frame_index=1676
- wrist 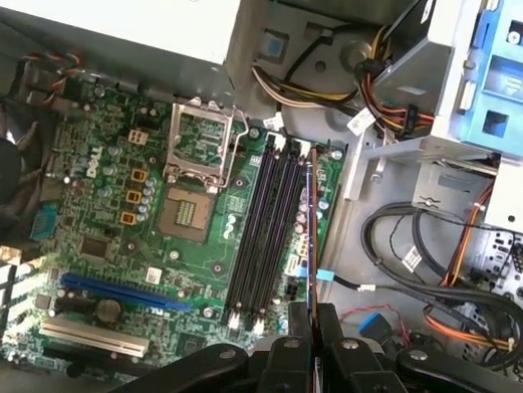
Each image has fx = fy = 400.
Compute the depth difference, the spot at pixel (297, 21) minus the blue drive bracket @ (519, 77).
0.155m.

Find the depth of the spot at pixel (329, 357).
0.113m.

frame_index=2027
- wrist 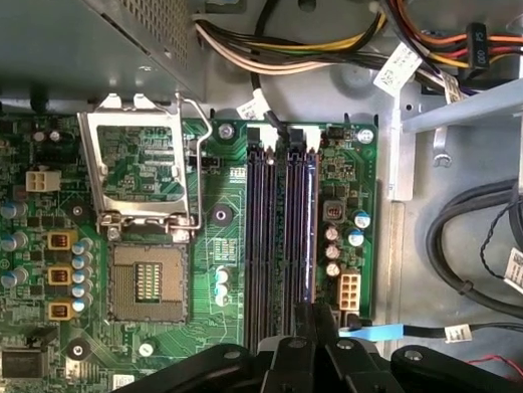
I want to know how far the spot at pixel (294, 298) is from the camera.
0.202m.

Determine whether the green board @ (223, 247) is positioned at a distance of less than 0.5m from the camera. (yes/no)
Yes.

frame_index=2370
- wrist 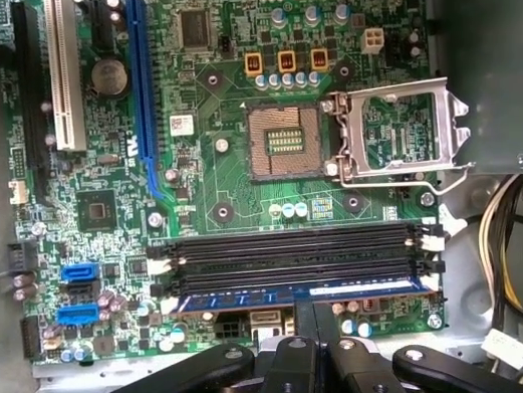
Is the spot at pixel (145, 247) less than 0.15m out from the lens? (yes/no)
No.

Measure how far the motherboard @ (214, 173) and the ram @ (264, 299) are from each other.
0.076m.

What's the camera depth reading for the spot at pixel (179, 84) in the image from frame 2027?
0.164m.

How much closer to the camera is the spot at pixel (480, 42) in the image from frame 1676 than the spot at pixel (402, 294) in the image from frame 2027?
0.042m.

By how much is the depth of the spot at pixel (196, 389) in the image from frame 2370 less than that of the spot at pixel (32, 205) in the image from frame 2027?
0.117m.

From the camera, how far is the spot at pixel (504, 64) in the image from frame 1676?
0.180m.

